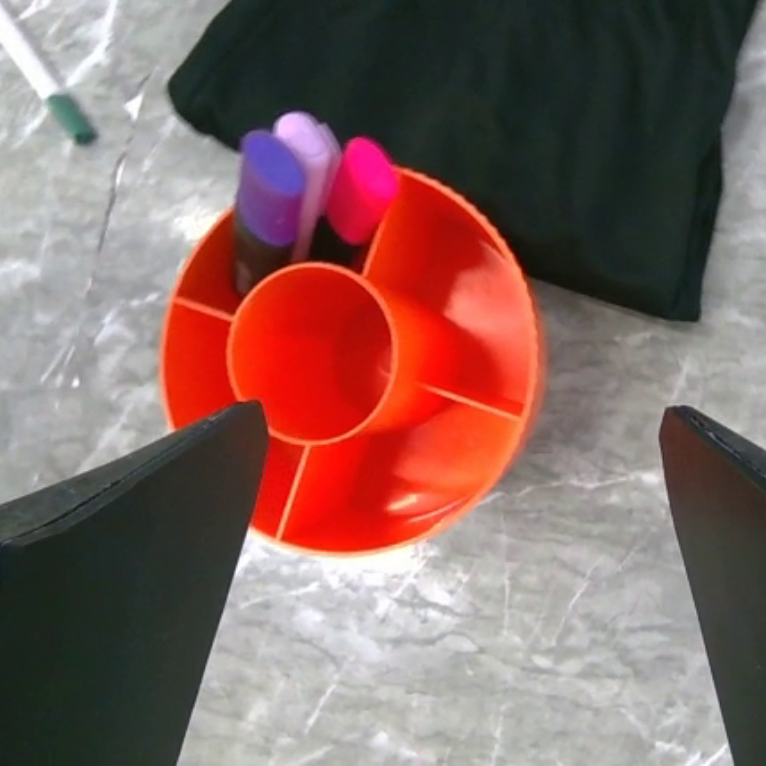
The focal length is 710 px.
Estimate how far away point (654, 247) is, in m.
0.306
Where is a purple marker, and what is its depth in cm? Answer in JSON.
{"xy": [274, 181], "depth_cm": 21.7}
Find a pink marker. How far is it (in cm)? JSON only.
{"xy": [365, 186], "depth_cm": 24.8}
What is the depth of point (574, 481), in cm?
33.8
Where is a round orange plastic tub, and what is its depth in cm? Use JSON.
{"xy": [395, 374], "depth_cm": 23.4}
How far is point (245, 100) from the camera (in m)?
0.351
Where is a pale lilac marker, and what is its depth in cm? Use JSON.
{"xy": [309, 140], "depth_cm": 23.3}
